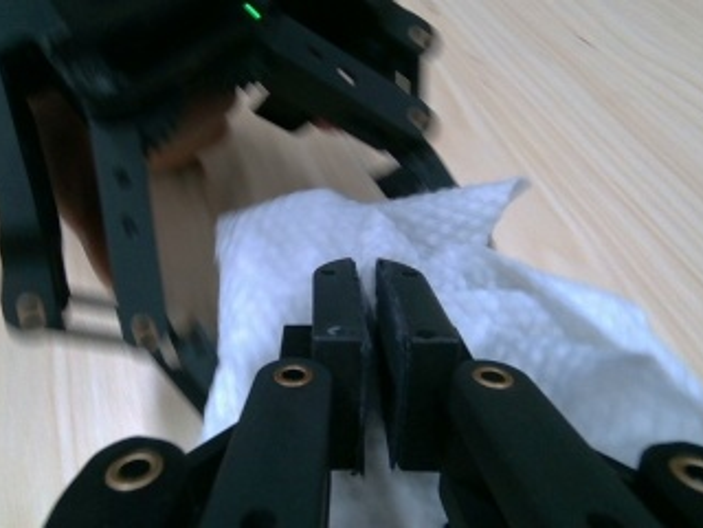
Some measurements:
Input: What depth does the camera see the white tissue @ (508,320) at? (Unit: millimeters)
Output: 89 millimeters
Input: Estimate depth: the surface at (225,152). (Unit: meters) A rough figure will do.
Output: 0.20 meters
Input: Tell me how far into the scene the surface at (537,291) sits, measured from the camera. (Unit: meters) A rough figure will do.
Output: 0.09 meters
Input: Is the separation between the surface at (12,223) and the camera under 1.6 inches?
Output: no
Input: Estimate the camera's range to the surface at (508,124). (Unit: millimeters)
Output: 212 millimeters
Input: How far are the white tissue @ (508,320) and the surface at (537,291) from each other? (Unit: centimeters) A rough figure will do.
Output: 1 centimeter
